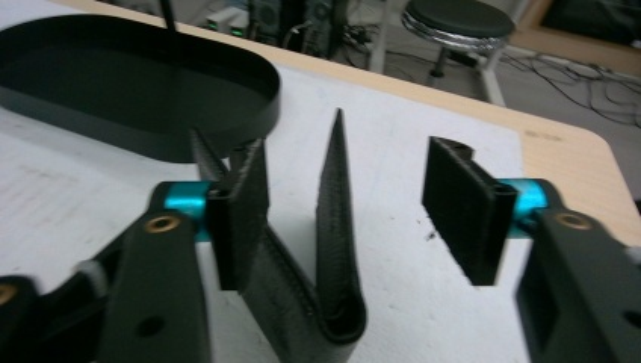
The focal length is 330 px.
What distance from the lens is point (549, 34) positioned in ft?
6.840

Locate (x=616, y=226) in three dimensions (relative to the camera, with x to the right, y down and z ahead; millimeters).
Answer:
(254, 39, 280)

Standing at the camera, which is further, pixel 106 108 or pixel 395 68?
pixel 395 68

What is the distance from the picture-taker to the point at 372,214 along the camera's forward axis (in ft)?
0.812

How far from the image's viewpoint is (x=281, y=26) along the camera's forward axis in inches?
60.17

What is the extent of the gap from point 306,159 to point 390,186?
75 millimetres

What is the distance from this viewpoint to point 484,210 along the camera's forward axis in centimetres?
8.1

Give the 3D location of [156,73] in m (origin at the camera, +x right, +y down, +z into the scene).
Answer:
(-0.176, -0.116, 0.351)

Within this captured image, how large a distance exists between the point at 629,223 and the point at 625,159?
5.256ft

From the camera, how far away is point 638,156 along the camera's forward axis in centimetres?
148.0

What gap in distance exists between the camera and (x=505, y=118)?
15.36 inches

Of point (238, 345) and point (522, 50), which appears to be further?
point (522, 50)

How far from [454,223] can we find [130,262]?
8.3 centimetres

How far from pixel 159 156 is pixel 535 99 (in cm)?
200.4

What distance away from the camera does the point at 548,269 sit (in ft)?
0.217

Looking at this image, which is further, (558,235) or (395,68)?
(395,68)

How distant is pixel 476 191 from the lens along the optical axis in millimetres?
84

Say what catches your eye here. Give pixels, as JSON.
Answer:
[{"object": "wallet", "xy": [333, 227]}]
